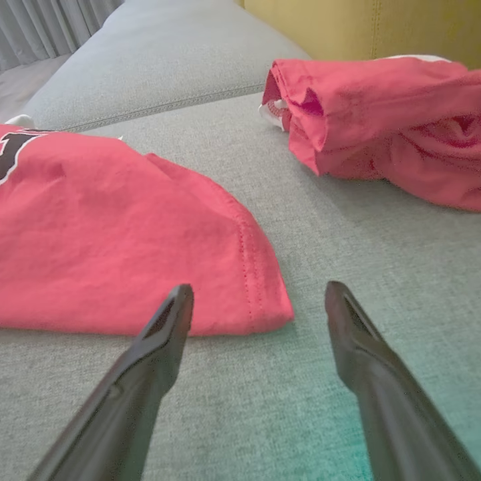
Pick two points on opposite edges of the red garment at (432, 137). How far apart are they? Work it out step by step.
Physical size: about 6.4 cm
Opposite edges: (422, 198), (446, 59)
Size in the image = sqrt((446 - 422)^2 + (198 - 59)^2) = 141 px
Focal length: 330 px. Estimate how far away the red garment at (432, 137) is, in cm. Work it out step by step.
Distance = focal length * physical size / size in the image = 330 * 6.4 / 141 = 15.0 cm
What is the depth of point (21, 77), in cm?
251.5
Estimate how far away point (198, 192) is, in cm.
17.3
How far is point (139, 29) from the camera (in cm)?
82.1
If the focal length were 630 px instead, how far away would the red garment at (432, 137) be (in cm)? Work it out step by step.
Distance = focal length * physical size / size in the image = 630 * 6.4 / 141 = 28.6 cm
